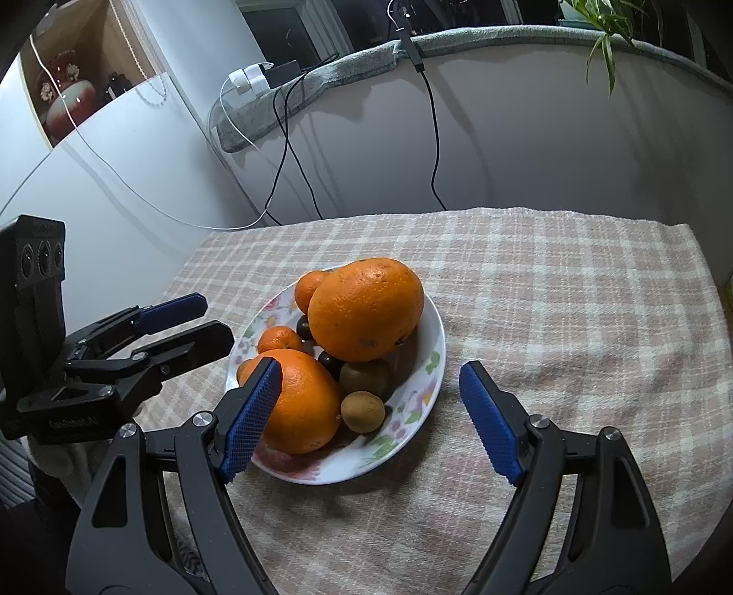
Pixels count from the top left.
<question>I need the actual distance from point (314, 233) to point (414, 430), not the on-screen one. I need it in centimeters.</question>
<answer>29.3 centimeters</answer>
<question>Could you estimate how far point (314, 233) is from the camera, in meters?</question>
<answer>0.369 meters</answer>
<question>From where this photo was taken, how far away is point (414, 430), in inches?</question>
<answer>5.4 inches</answer>
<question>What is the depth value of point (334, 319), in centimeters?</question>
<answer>15.1 centimeters</answer>
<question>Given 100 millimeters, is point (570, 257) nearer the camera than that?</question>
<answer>no</answer>
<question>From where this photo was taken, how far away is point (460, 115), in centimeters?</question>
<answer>33.0 centimeters</answer>
